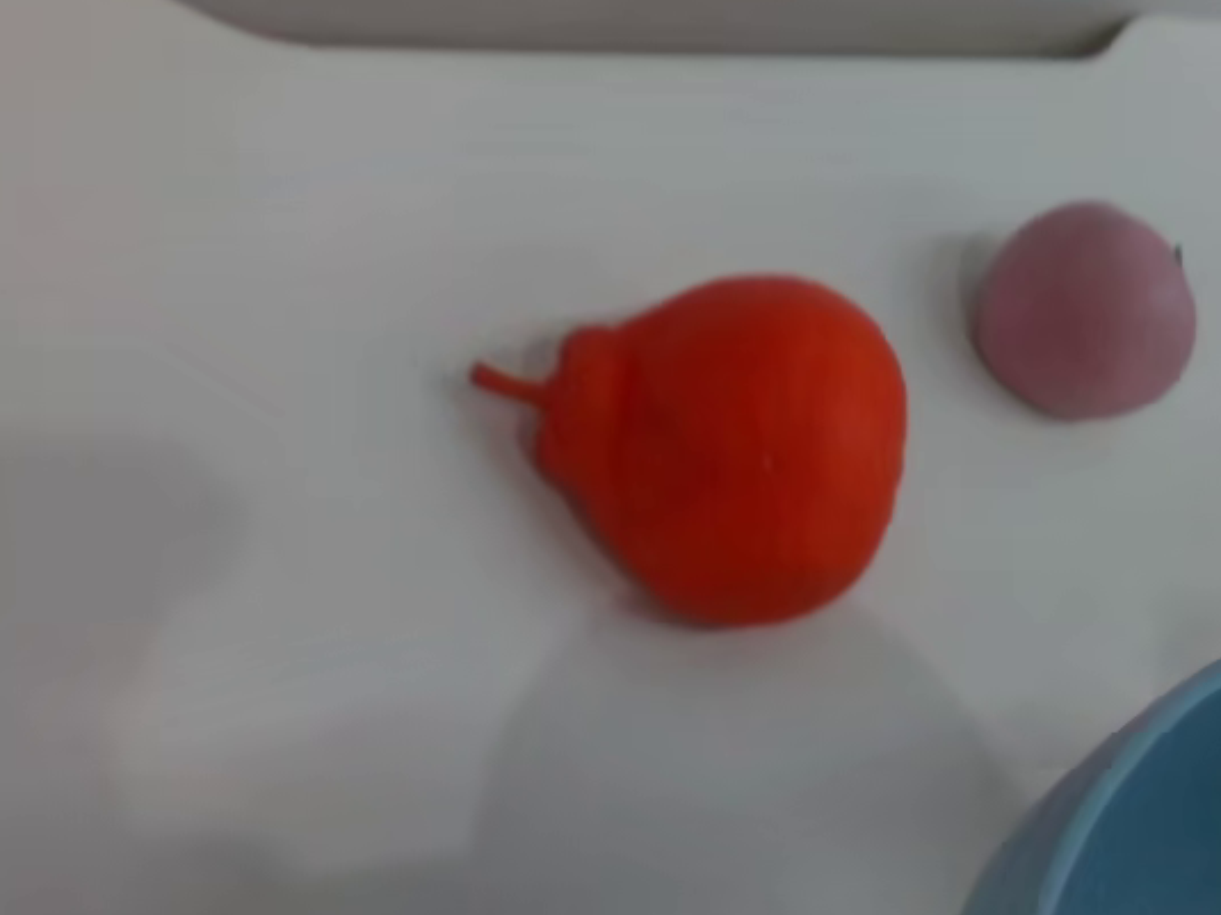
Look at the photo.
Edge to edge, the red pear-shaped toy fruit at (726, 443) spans 8 centimeters.
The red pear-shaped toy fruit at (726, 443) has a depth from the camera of 30 centimeters.
